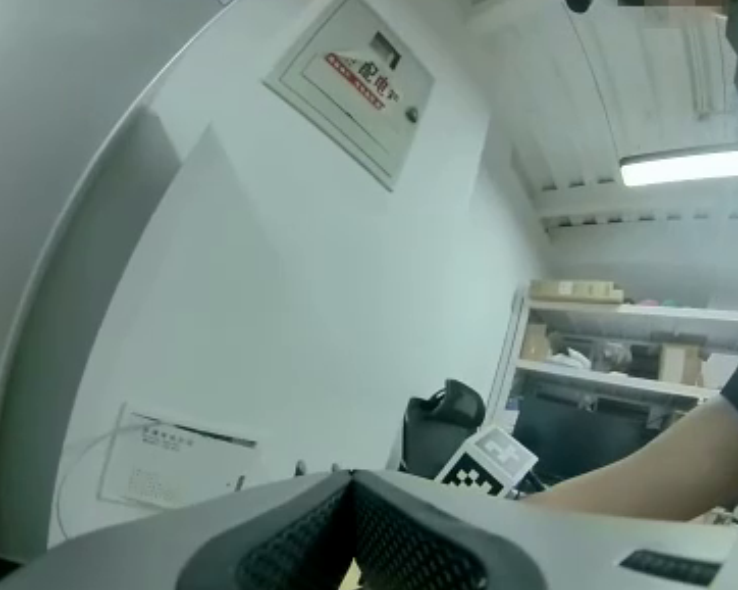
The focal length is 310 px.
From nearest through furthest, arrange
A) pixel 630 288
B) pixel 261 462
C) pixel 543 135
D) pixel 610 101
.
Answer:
pixel 261 462
pixel 610 101
pixel 543 135
pixel 630 288

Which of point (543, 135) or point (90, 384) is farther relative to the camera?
point (543, 135)

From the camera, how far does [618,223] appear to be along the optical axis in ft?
7.472

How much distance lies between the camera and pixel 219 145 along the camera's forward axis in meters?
0.590

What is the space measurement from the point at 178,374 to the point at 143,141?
1.557 ft

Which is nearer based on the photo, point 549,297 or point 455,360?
point 455,360

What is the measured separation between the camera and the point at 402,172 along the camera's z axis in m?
0.955

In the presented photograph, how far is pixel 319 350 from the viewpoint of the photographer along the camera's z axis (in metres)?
0.771

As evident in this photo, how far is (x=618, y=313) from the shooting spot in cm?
158.0

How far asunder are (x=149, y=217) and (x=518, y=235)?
7.261 feet

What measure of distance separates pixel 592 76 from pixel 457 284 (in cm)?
147.1

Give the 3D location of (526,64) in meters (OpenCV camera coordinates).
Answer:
(0.919, -1.342, 1.465)

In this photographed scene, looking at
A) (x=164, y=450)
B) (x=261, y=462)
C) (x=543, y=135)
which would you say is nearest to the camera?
(x=164, y=450)

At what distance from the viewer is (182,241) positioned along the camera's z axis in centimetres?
55.2

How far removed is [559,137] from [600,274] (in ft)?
4.149

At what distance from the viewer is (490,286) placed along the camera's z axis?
5.953 feet

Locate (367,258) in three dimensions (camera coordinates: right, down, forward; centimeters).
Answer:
(-0.3, -10.4, 86.8)

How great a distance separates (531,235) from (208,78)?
93.67 inches

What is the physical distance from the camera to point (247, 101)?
2.044 ft

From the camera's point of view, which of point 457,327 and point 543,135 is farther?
point 543,135

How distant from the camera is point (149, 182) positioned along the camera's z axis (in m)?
0.508

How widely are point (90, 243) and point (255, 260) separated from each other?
335mm

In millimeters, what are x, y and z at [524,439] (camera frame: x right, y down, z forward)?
(818, 743, 1415)
